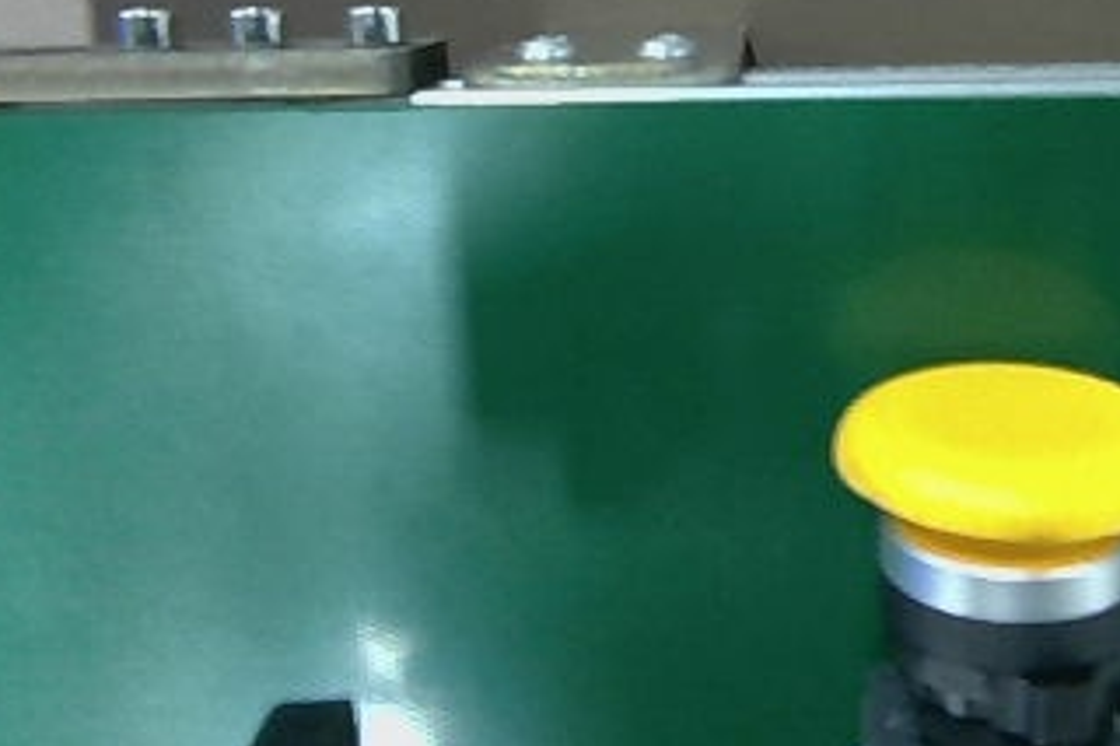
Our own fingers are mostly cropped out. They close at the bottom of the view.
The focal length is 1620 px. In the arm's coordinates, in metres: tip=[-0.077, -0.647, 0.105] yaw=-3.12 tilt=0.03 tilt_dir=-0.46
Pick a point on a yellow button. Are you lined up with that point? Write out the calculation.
Yellow button: pixel (1041, 460)
Where the gripper would land: (853, 568)
Offset right in the image ~ 0.020 m
Offset up in the image ~ 0.019 m
Image right, in the arm's axes = (cos(yaw), sin(yaw)) = (cos(-3.12), sin(-3.12)) = (-1.000, -0.022)
Image up, in the arm's axes = (-sin(yaw), cos(yaw)) = (0.022, -1.000)
Move = offset right * image right + offset up * image up = 0.020 * (-1.000, -0.022) + 0.019 * (0.022, -1.000) = (-0.020, -0.019) m
New position = tip + move = (-0.077, -0.647) + (-0.020, -0.019) = (-0.097, -0.666) m
Length of the move = sqrt((-0.020)**2 + (-0.019)**2) = 0.028 m
Lined up (within 0.02 m)? 0.028 >= 0.02, so no
